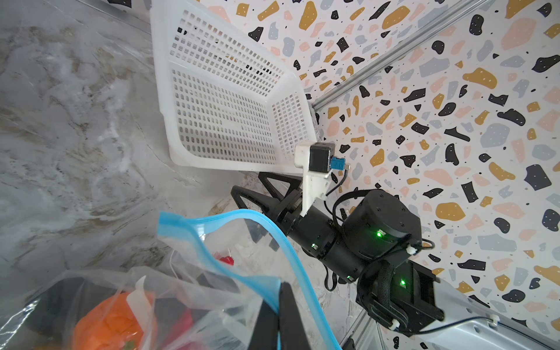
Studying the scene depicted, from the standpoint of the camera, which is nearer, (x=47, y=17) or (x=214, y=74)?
(x=47, y=17)

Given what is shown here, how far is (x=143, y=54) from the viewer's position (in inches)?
13.47

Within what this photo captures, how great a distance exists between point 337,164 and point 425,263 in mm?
623

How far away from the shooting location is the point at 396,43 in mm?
616

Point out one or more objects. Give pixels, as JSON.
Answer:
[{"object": "blue strip", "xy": [212, 218]}]

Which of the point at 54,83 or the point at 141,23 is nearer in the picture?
the point at 54,83

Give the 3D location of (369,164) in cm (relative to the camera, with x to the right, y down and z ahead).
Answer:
(34.3, -7.1, 72.5)

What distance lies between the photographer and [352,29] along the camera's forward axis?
525mm

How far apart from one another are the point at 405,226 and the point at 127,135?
1.268 feet

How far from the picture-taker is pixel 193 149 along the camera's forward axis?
1.189 ft

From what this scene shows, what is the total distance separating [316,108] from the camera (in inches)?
32.58

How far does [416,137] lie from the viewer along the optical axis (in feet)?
2.083

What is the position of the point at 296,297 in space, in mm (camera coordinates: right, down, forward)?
(47, 246, 458)

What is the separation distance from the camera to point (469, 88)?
55.4 cm

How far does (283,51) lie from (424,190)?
586mm

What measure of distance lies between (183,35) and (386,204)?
1.418 ft

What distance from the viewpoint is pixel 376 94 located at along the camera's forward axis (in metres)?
0.696

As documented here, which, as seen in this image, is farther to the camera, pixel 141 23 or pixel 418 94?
pixel 418 94
